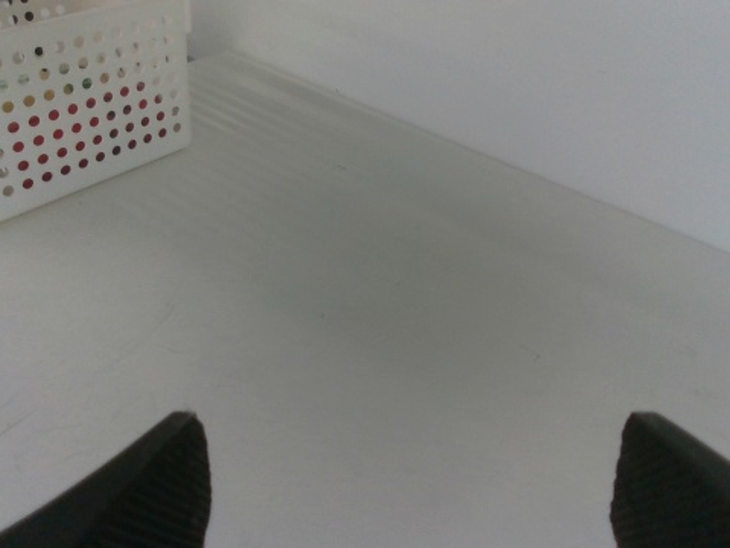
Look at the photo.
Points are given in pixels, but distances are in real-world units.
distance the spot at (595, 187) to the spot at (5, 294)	0.48m
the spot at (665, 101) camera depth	0.54m
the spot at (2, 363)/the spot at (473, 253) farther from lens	the spot at (473, 253)
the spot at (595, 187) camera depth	0.61m
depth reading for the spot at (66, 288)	0.48m
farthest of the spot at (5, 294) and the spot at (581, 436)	the spot at (5, 294)
